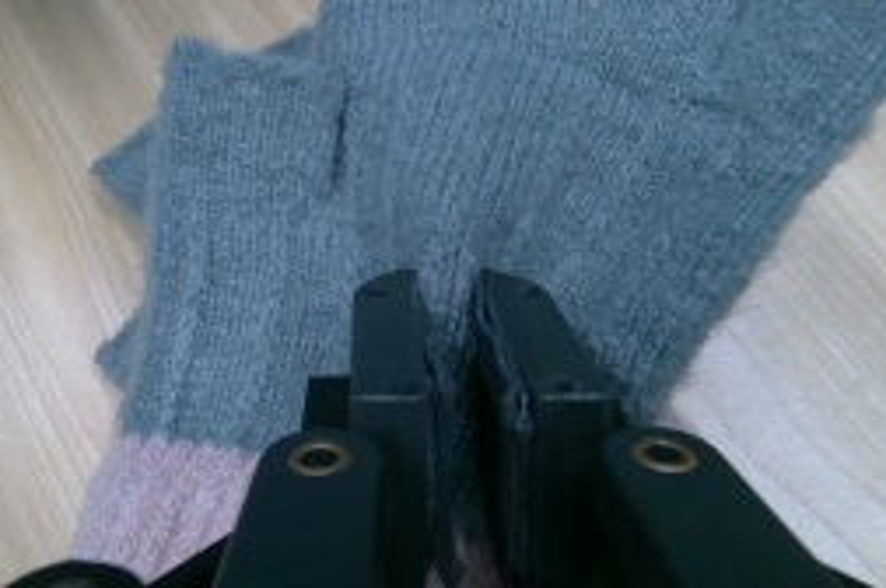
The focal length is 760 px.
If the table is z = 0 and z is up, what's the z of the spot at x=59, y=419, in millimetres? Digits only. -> 0
